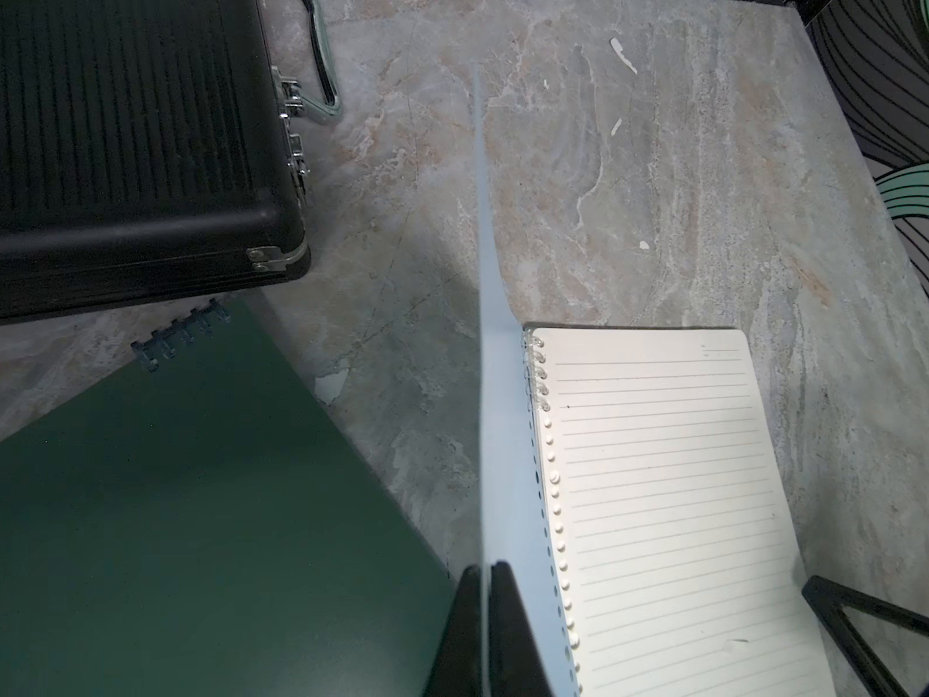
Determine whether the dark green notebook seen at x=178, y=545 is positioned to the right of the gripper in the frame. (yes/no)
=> No.
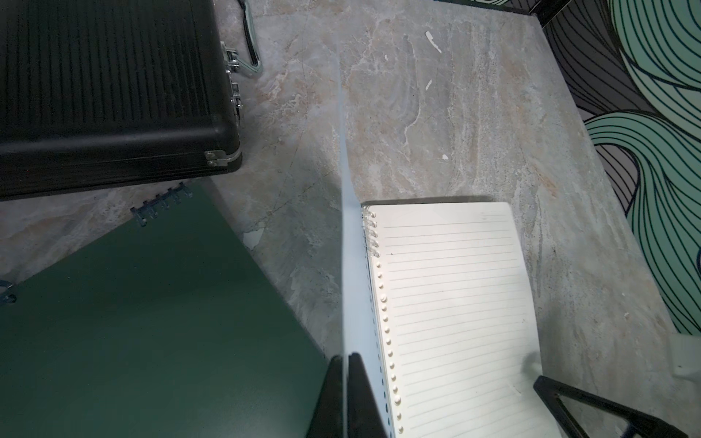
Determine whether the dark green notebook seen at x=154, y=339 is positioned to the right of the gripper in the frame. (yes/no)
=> No.
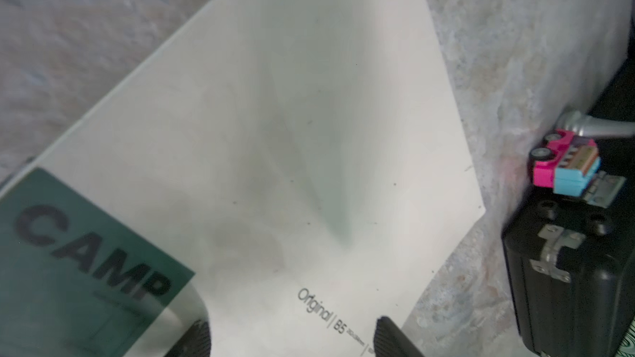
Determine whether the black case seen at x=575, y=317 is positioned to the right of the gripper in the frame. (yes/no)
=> Yes.
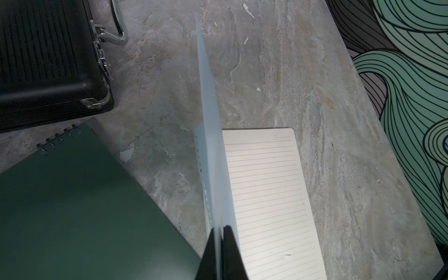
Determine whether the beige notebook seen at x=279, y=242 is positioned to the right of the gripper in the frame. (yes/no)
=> Yes.
